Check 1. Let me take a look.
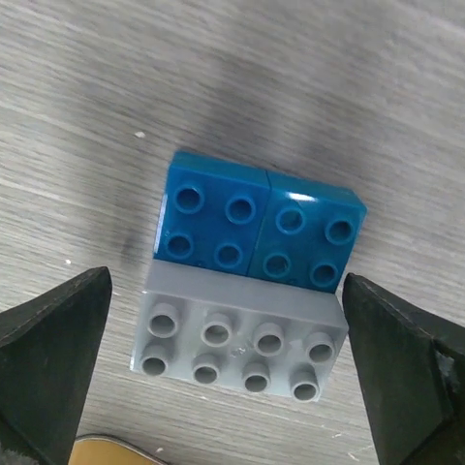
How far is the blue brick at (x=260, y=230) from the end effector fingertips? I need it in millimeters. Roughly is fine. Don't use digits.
twenty-six millimetres
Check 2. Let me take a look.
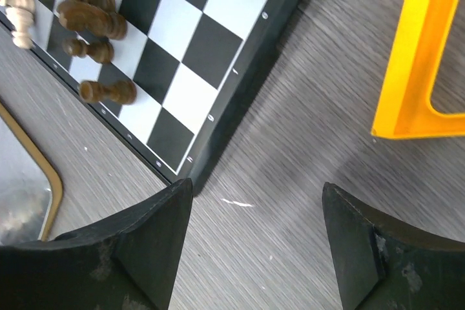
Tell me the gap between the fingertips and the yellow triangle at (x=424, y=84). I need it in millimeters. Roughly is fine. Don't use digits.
ninety-two millimetres
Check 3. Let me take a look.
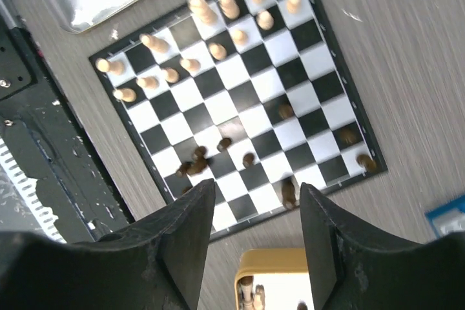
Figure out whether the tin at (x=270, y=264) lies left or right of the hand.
right
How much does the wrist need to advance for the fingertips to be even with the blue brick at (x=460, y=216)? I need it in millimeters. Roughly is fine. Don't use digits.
seventy-four millimetres
